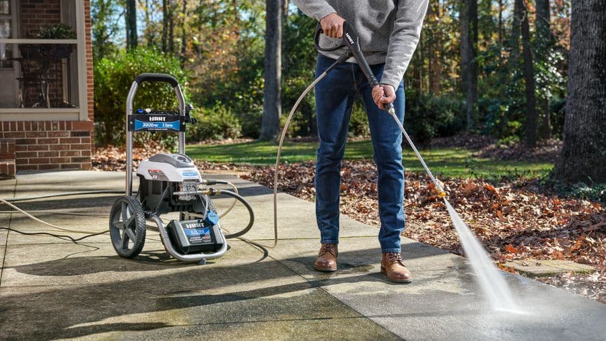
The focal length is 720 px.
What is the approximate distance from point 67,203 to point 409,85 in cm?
1416

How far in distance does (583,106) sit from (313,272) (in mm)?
5448

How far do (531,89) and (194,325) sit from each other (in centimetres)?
1336

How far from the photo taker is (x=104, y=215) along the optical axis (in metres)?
5.64

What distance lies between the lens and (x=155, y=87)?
13414 millimetres

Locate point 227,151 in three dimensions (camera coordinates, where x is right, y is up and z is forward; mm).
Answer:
(-1757, 429, 16625)

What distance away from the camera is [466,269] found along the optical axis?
4.04 metres

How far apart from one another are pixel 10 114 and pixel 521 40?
11.5m

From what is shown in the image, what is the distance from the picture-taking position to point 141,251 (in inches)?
165

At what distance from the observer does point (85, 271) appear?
3873 mm

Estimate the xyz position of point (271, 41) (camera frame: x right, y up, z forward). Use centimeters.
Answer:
(-86, 348, 1933)

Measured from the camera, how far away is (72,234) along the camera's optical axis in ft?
16.4

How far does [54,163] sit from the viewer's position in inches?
364

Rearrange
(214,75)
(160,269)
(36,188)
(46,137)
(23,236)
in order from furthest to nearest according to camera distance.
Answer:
(214,75) → (46,137) → (36,188) → (23,236) → (160,269)

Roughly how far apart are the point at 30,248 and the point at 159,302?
1580 millimetres

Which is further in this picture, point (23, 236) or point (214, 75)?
point (214, 75)

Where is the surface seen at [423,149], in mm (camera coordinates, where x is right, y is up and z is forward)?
(2719, 462, 16125)

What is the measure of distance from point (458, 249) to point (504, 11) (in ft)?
111

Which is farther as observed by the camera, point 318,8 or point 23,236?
point 23,236

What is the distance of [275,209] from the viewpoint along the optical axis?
447cm

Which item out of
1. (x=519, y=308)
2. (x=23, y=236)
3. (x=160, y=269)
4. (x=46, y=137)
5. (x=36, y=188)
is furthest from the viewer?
(x=46, y=137)

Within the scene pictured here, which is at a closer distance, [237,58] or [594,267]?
[594,267]

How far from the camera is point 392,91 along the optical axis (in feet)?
12.0
